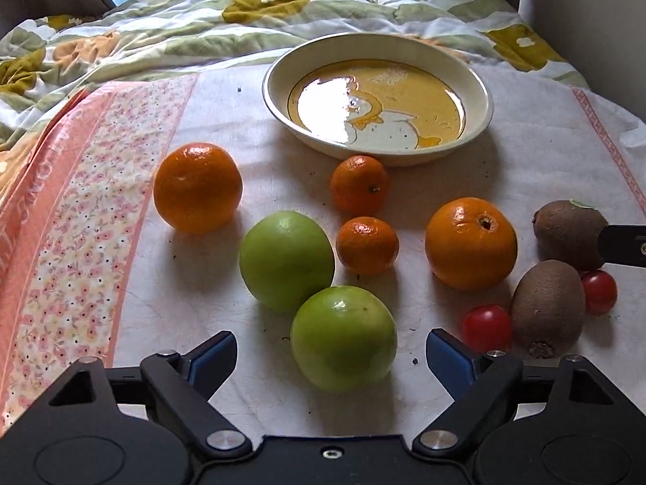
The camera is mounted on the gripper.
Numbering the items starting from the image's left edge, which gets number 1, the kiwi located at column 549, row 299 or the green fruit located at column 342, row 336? the green fruit
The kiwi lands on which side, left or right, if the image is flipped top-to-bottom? right
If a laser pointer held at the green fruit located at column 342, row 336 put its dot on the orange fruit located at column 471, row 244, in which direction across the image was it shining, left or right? right
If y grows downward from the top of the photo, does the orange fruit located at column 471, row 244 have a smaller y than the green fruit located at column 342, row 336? yes
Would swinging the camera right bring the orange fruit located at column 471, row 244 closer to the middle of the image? yes
